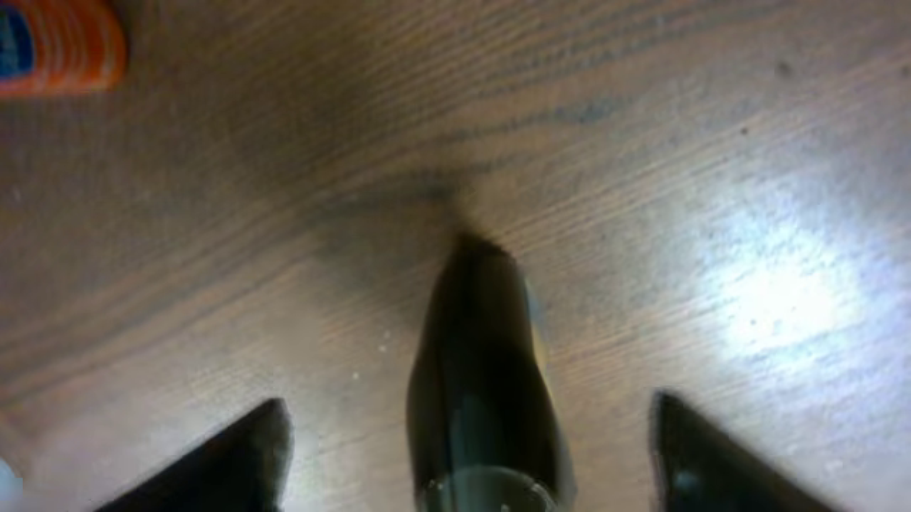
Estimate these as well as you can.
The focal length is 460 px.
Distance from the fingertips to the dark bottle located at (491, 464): 1.7 cm.
